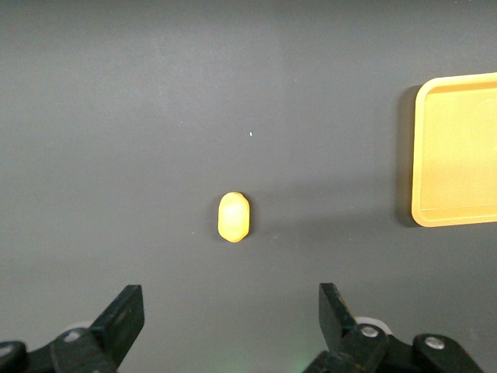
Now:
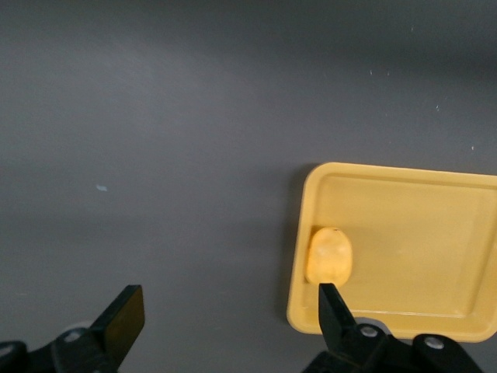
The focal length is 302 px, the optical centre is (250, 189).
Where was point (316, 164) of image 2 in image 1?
[420, 85]
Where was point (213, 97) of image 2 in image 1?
[332, 45]
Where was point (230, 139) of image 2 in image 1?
[348, 77]
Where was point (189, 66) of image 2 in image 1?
[311, 23]
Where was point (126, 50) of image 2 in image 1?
[262, 19]
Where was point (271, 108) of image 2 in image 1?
[378, 46]
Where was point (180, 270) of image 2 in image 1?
[316, 193]
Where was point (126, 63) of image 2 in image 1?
[263, 29]
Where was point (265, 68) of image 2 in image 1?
[371, 14]
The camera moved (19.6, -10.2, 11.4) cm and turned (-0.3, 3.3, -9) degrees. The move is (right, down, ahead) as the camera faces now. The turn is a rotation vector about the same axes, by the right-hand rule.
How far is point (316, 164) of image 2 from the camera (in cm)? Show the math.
Same point in image 1: (420, 85)
Lens distortion: small
Without the rotation = (420, 85) rotated by (0.3, -3.3, 9) degrees = (412, 112)
Parallax in x = 412 − 316 = 96 px
Pixels from centre = 412 − 250 = 162 px
Depth = (focal length × move right − pixels from centre × move ahead) / parallax = (302 × 19.6 − 162 × 11.4) / 96 = (5919.2 − 1846.8) / 96 = 4072.4 / 96 = 42.4 cm
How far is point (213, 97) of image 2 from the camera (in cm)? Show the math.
Same point in image 1: (332, 45)
Lens distortion: small
Without the rotation = (332, 45) rotated by (0.3, -3.3, 9) degrees = (335, 58)
Parallax in x = 335 − 213 = 122 px
Pixels from centre = 335 − 250 = 85 px
Depth = (focal length × move right − pixels from centre × move ahead) / parallax = (302 × 19.6 − 85 × 11.4) / 122 = (5919.2 − 969) / 122 = 4950.2 / 122 = 40.6 cm
